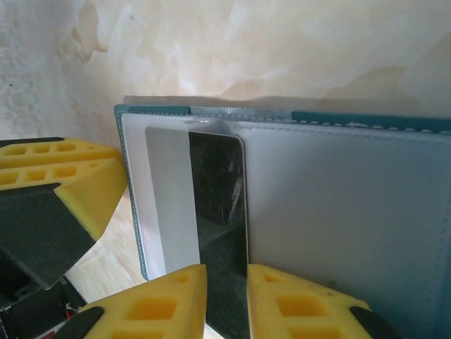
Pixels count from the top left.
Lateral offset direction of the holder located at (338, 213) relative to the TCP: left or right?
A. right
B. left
A. right
